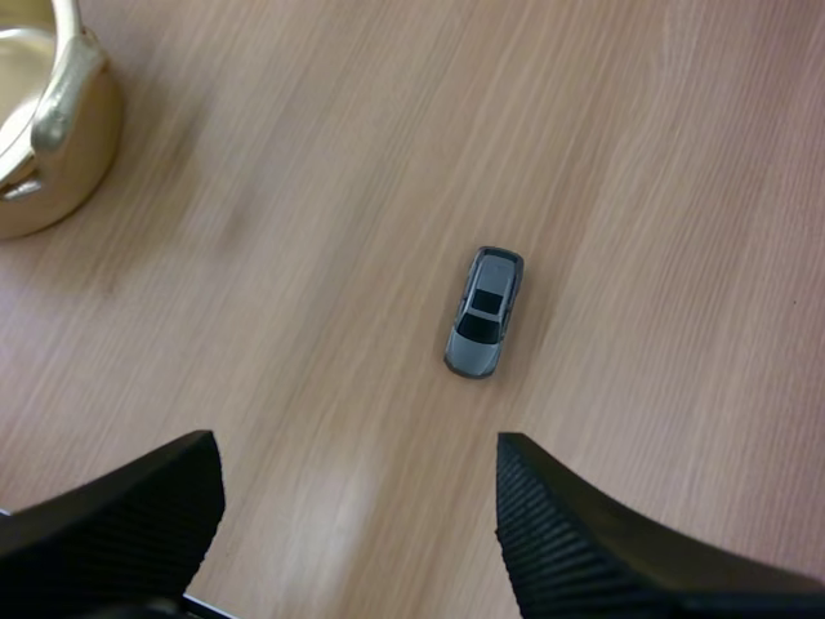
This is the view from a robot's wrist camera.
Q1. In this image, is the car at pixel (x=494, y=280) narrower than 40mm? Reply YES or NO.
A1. YES

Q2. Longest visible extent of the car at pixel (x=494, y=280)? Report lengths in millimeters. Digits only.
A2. 67

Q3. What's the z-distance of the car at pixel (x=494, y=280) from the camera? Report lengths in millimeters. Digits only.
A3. 247

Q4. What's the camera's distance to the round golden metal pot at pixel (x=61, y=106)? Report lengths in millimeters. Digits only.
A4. 193

